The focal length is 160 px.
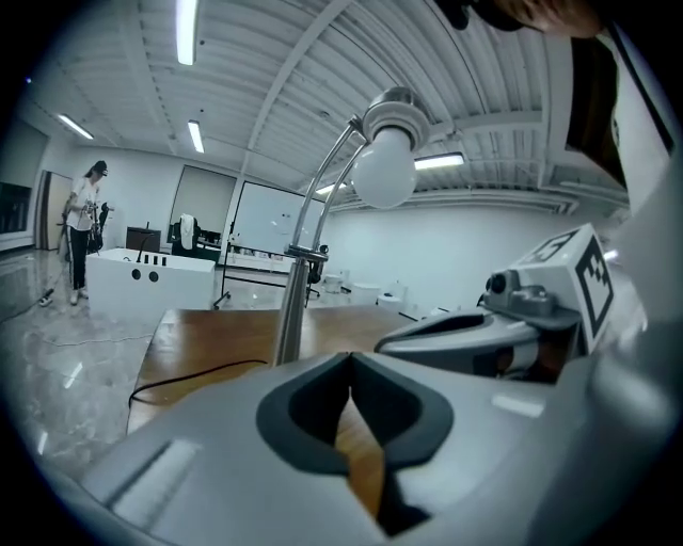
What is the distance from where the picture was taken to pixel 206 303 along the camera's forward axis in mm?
1387

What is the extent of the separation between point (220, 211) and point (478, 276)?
5.621 meters

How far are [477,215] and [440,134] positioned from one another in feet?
5.170

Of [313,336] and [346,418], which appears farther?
[313,336]

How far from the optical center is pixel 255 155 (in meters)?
2.710

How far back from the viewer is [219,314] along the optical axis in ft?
1.358

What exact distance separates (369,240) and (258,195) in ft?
8.814

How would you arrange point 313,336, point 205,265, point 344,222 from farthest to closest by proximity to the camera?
point 344,222 → point 205,265 → point 313,336

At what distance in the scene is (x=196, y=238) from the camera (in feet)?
7.272

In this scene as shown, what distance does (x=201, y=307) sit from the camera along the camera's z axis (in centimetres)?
134.8

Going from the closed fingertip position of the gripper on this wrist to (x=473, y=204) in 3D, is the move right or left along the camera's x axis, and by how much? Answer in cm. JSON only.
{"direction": "right", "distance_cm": 221.7}

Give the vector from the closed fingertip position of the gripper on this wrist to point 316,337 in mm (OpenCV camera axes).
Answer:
(-90, 139, 338)

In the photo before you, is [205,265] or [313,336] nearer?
[313,336]

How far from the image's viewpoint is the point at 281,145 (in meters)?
2.399

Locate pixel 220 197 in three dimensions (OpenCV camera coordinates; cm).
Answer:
(-311.3, -187.4, 323.1)

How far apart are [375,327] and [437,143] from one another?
8.119 ft

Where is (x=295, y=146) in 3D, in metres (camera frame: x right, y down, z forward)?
(-0.900, -2.296, 2.422)

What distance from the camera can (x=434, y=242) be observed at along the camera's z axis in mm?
2739

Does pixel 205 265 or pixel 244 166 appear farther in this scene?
pixel 244 166

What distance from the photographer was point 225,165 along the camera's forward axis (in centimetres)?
305.9

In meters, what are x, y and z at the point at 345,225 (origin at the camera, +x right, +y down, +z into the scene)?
(0.022, -1.355, 4.538)

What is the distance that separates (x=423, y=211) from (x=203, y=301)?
149.14 inches

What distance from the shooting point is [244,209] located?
5.819ft

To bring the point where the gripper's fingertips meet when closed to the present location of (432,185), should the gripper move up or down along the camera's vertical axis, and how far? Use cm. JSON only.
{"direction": "up", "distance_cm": 177.1}

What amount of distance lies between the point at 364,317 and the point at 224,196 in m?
4.555

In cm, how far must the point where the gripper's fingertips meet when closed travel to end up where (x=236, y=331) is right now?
39.9

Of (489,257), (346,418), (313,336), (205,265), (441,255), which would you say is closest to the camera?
(346,418)
